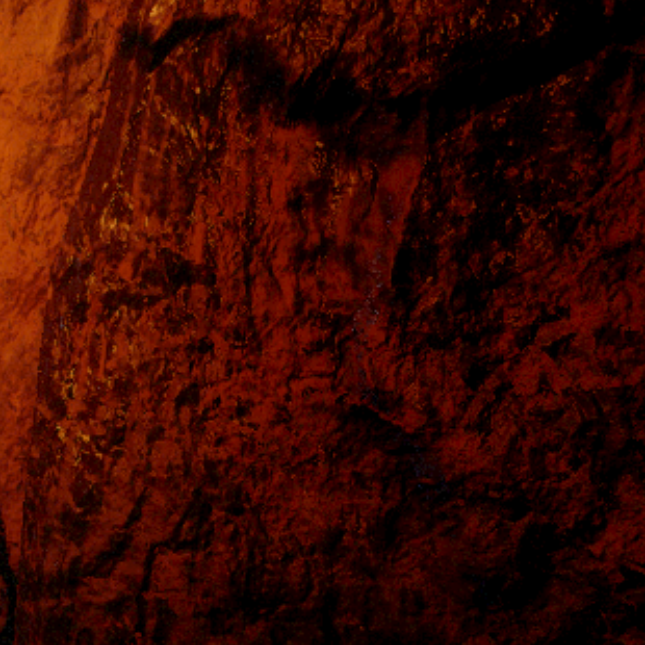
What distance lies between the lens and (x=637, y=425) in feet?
3.75

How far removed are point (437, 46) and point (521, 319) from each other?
0.49 metres

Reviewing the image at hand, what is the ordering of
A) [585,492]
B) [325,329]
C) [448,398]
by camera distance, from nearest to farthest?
1. [585,492]
2. [448,398]
3. [325,329]

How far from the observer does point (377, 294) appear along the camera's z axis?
1.38 metres

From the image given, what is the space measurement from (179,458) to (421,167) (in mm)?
887

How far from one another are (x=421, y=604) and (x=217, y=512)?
0.54 metres

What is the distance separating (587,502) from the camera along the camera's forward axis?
3.89ft

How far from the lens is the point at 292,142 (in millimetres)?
1456

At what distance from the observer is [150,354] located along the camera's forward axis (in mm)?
1696

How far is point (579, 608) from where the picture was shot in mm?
1189

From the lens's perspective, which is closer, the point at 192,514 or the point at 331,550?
the point at 331,550

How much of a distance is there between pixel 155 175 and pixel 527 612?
4.31 feet

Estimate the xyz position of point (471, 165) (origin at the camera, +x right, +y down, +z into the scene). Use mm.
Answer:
(253, -260, 1263)

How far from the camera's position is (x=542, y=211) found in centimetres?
123

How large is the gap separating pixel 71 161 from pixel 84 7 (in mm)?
411

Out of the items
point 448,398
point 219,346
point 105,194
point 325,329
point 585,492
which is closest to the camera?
point 585,492

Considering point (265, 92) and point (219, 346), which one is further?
point (219, 346)

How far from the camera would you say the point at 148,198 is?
1726mm

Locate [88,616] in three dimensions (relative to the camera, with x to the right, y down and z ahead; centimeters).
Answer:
(-64, 81, 167)

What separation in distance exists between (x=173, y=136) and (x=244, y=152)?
253 mm

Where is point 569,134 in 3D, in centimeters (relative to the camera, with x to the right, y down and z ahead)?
(39, -29, 120)

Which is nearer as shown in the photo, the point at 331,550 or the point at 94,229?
the point at 331,550

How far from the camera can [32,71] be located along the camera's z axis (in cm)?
210
